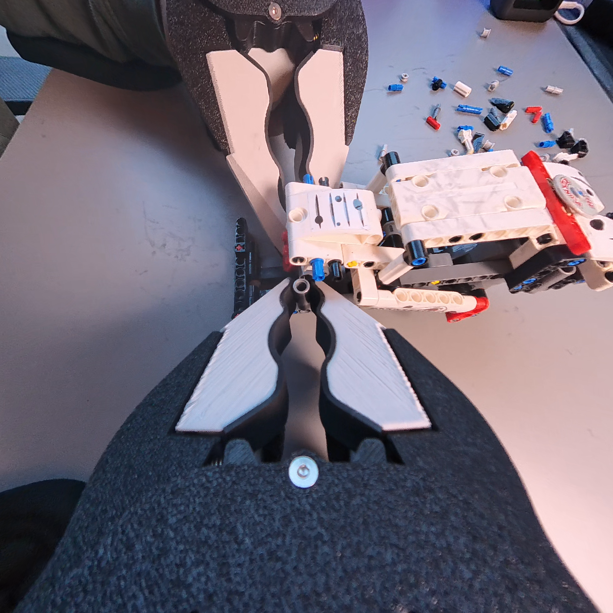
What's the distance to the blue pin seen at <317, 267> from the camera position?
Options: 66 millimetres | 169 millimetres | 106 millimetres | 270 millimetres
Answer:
106 millimetres
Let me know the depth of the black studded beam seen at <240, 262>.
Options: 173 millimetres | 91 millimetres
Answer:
173 millimetres
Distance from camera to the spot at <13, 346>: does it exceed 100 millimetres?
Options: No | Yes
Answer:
Yes
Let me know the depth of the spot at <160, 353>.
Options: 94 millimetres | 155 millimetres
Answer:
155 millimetres
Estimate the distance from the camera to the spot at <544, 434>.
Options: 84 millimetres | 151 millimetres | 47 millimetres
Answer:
151 millimetres
